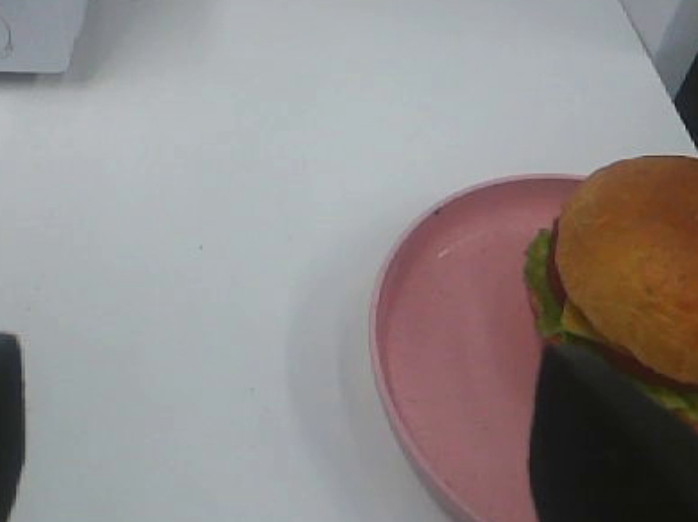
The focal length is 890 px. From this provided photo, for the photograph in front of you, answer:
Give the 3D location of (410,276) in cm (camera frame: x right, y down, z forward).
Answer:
(2.9, 0.7, 42.6)

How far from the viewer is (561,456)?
0.13 metres

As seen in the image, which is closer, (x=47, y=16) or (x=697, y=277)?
(x=697, y=277)

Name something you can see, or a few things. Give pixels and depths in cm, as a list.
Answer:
- burger [686, 269]: 33.0 cm
- pink dish [453, 333]: 41.5 cm

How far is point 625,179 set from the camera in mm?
364

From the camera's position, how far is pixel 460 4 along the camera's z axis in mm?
588

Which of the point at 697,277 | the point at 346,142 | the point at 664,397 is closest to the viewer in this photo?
the point at 664,397

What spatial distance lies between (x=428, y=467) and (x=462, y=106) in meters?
0.25

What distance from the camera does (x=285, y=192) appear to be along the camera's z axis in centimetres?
47.3

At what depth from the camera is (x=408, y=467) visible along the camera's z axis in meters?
0.38

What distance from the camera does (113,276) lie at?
431 millimetres

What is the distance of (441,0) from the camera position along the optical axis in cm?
58.9

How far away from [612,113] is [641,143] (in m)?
0.03

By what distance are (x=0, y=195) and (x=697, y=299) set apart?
0.33 metres

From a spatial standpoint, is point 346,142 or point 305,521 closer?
point 305,521

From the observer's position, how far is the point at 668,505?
0.327 ft

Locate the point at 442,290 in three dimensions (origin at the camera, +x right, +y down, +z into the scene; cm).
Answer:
(4.4, 1.3, 42.8)

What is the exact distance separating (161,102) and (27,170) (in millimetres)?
87
